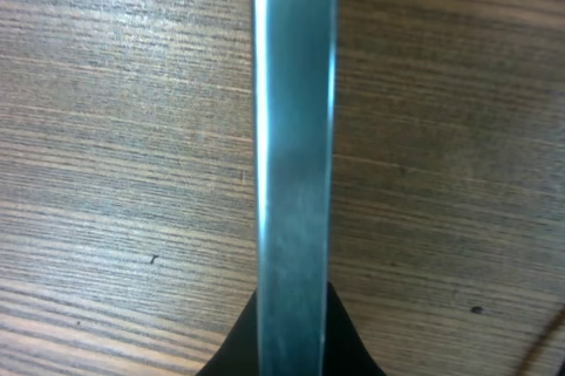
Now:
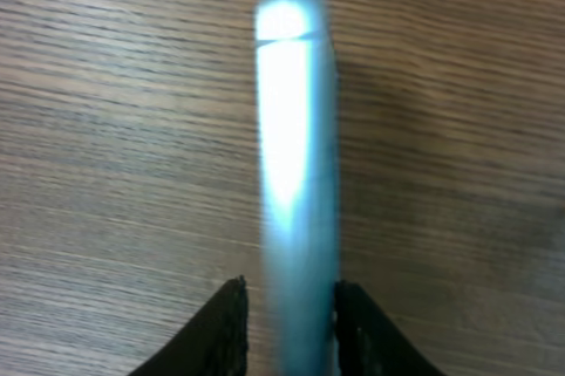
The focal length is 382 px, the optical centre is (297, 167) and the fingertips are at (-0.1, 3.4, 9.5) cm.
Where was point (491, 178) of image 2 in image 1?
out of view
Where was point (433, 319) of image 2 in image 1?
[438, 169]
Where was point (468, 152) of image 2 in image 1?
out of view
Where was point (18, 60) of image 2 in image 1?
out of view
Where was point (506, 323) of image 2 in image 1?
[521, 172]
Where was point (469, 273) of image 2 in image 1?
[482, 116]
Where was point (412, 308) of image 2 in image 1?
[414, 157]
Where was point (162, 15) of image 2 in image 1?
out of view
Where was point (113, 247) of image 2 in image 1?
[88, 100]
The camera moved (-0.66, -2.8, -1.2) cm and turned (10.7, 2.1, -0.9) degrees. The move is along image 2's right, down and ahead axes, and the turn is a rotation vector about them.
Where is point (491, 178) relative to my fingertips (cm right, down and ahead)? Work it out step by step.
Match in image 1: out of view, so can't triangulate
Depth by eye ~ 12.1 cm
Right of the camera = (x - centre x) * depth / focal length = (491 - 297) * 12.1 / 382 = 6.1 cm
Down from the camera = (y - centre y) * depth / focal length = (178 - 167) * 12.1 / 382 = 0.3 cm
From the fingertips = (right, down, depth) - fingertips = (6.1, 0.3, 12.1) - (-0.1, 3.4, 9.5) = (6.2, -3.1, 2.6) cm
Between the fingers? no
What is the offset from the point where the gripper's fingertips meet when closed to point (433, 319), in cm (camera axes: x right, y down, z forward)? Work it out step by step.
Match in image 1: (438, 169)
Lens distortion: small
With the camera's turn undone = (438, 169) rotated by (-10.7, -2.1, 0.9) degrees = (424, 243)
Shift in y = 243 - 319 = -76 px
Pixels from centre = 243 - 167 = 76 px
Depth = (focal length * move down - pixels from centre * move ahead) / shift = (382 * (-2.8) - 76 * (-1.2)) / (-76) = (-1069.6 - (-91.2)) / (-76) = -978.4 / (-76) = 12.9 cm
Right of the camera = (x - centre x) * depth / focal length = (433 - 297) * 12.9 / 382 = 4.6 cm
Down from the camera = (y - centre y) * depth / focal length = (319 - 167) * 12.9 / 382 = 5.1 cm
From the fingertips = (right, down, depth) - fingertips = (4.6, 5.1, 12.9) - (-0.1, 3.4, 9.5) = (4.7, 1.7, 3.4) cm
Between the fingers? no
